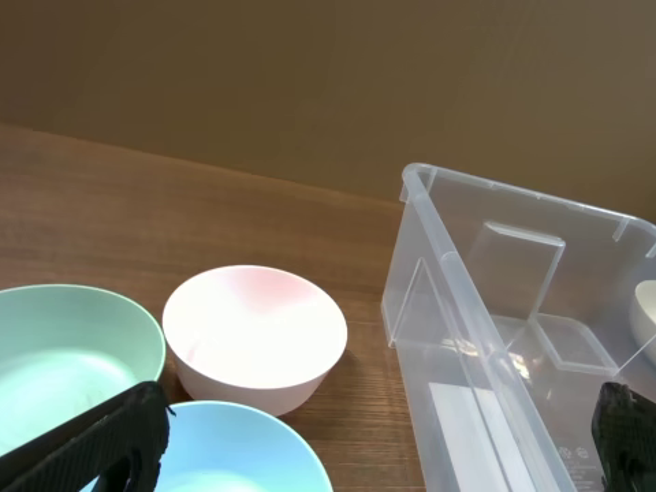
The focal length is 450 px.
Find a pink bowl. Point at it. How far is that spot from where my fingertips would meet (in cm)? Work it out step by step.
Where the fingertips would meet: at (379, 404), depth ≈ 9.5 cm
Pink bowl: at (253, 323), depth ≈ 34.4 cm
Forward = object depth − fingertip depth = 34.4 − 9.5 = 24.9 cm
Right of the fingertips ≈ -10.0 cm
Down from the fingertips ≈ 2.5 cm
Straight-line distance = √(forward² + right² + down²) = √(24.9² + (-10.0)² + 2.5²) = 26.9 cm
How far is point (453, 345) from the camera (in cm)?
26.1
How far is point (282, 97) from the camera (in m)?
0.550
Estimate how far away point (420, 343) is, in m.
0.324
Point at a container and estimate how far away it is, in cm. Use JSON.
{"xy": [533, 309], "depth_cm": 47.5}
